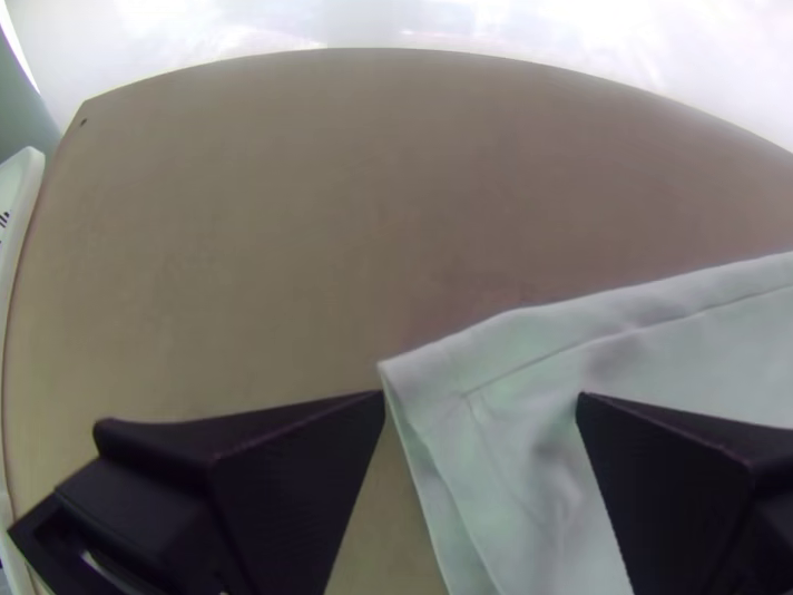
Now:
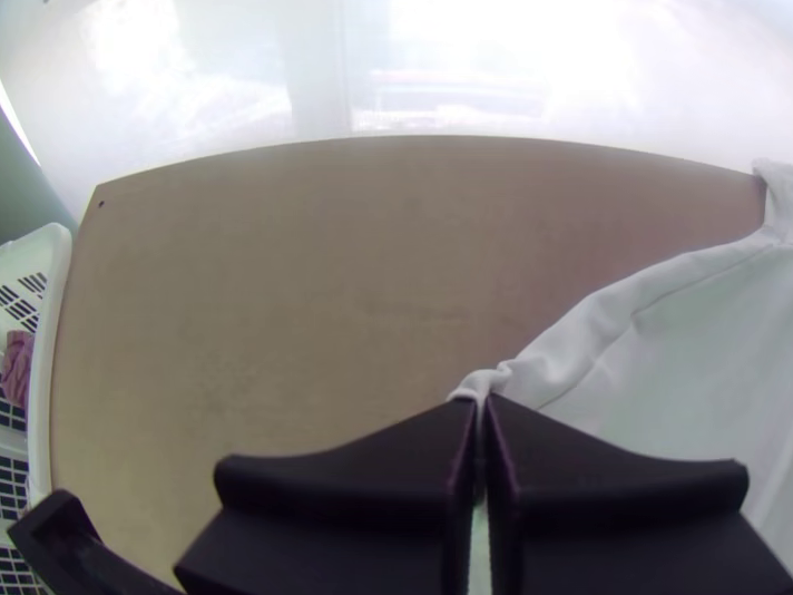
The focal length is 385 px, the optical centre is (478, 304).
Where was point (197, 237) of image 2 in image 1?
[191, 159]
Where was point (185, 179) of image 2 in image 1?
[187, 87]
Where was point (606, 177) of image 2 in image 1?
[720, 150]
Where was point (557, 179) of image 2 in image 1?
[674, 141]
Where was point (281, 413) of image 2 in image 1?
hidden
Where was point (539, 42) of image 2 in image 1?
out of view
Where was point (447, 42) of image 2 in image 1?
out of view
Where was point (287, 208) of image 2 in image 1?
[324, 125]
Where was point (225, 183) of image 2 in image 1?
[239, 90]
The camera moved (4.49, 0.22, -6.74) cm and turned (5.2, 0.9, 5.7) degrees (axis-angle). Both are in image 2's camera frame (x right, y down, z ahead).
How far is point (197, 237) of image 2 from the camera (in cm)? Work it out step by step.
Match in image 1: (191, 159)
Lens distortion: too large to triangulate
Estimated depth ≈ 20.6 cm
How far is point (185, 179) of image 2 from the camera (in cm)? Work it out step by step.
Match in image 1: (187, 87)
Lens distortion: too large to triangulate
Estimated depth ≈ 22.1 cm
